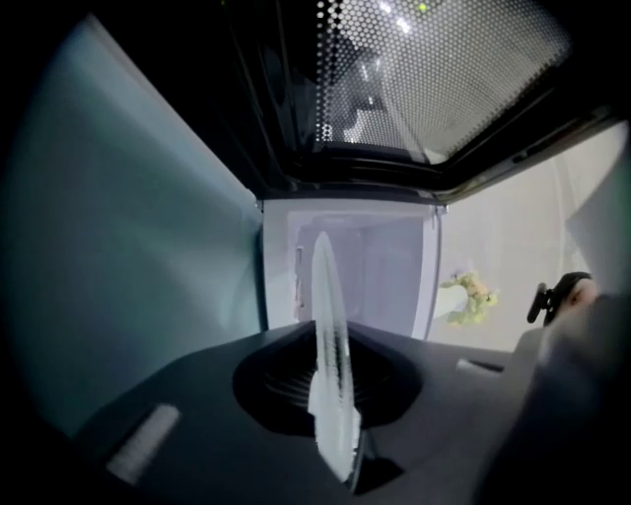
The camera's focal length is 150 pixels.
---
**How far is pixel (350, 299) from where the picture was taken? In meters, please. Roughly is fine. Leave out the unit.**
0.44

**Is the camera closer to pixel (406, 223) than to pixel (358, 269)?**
Yes.

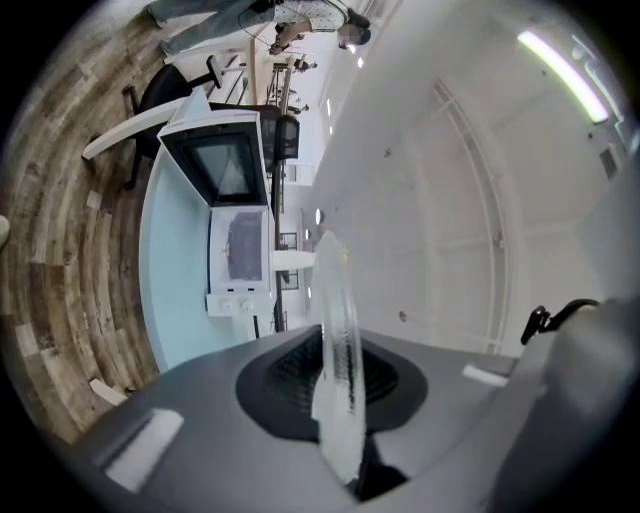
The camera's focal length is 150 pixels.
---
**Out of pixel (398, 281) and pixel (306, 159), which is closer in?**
pixel (398, 281)

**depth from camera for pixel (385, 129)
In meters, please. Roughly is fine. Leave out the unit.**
2.51

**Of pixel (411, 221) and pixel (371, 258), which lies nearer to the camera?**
pixel (411, 221)

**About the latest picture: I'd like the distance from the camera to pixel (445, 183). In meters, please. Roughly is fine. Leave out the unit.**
1.98

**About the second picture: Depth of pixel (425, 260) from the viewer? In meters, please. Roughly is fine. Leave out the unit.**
2.51

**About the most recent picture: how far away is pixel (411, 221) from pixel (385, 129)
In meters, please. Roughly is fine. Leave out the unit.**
2.06

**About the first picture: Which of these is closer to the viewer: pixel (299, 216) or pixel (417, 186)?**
pixel (417, 186)

